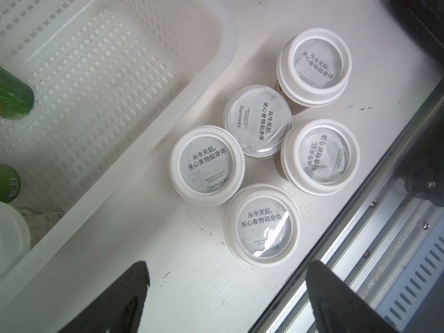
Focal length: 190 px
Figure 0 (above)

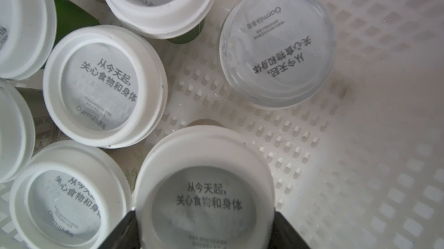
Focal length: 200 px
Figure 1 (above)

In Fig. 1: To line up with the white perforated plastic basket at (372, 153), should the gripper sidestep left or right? right
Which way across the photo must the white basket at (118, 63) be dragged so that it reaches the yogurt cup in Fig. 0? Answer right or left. right
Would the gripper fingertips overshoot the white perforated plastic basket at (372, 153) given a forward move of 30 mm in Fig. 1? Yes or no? no
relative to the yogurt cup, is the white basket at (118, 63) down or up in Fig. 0 up
